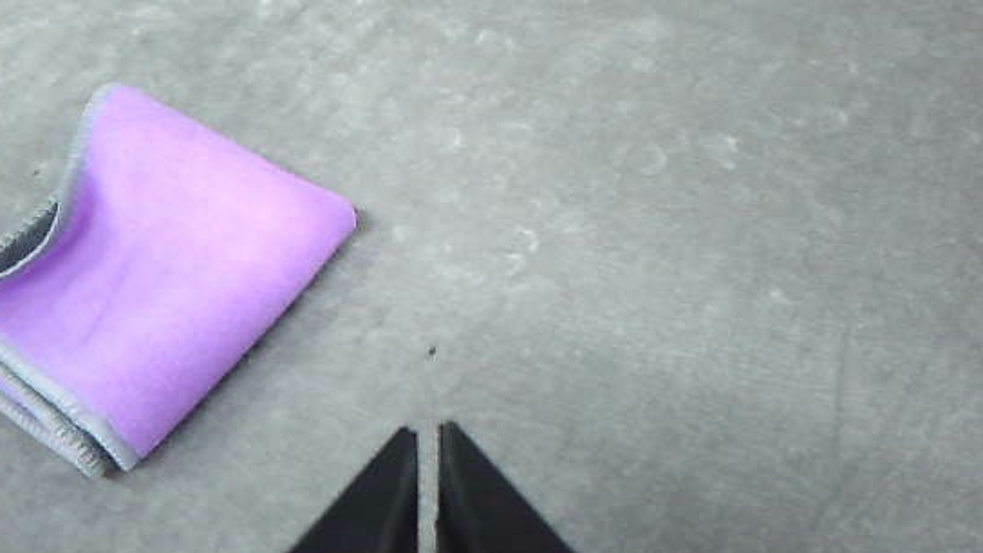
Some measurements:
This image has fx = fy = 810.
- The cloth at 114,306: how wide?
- 13 centimetres
